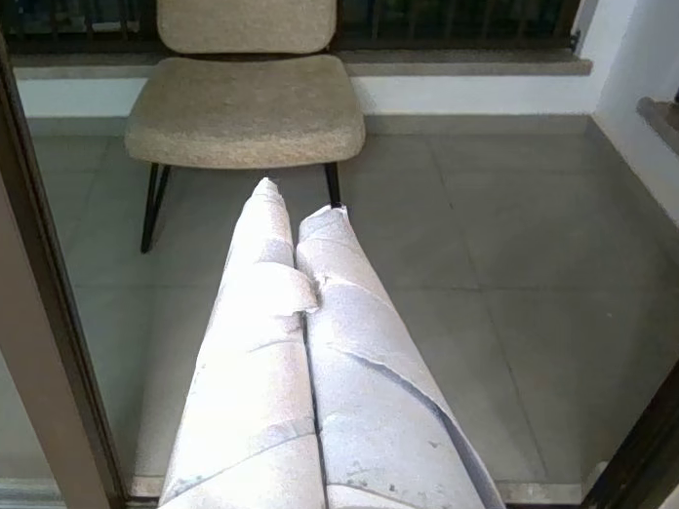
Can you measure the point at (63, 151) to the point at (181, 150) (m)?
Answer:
0.83 m
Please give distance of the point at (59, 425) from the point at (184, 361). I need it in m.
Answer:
0.61 m
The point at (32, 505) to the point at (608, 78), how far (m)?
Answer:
2.19 m
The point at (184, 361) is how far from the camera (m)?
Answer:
1.52 m
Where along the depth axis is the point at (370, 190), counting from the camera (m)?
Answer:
2.10 m
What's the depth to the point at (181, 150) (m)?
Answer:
1.58 m
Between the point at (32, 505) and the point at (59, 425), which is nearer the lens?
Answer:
the point at (59, 425)
